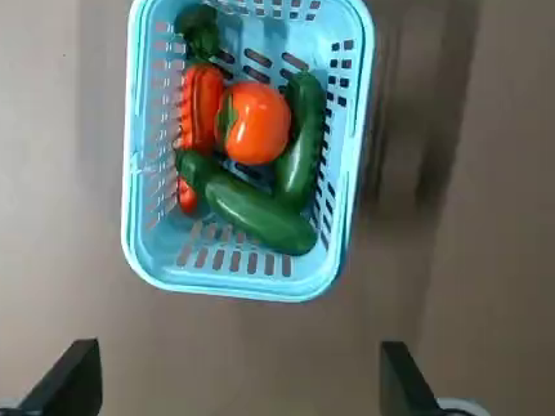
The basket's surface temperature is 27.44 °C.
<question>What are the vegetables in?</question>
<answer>A plastic basket.</answer>
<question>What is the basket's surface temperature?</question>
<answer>27.44 °C</answer>
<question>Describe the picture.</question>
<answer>A light-blue plastic basket holding a carrot, a round orange-red vegetable and two long green vegetables sits on a brownish surface, with two dark gripper fingers at the bottom edge.</answer>
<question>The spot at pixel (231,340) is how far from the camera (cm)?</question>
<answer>The spot at pixel (231,340) sits about 63.7 cm away.</answer>
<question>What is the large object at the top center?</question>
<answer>It is a light-blue plastic basket.</answer>
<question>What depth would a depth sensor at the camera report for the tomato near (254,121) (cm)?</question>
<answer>Close to 47.3 cm.</answer>
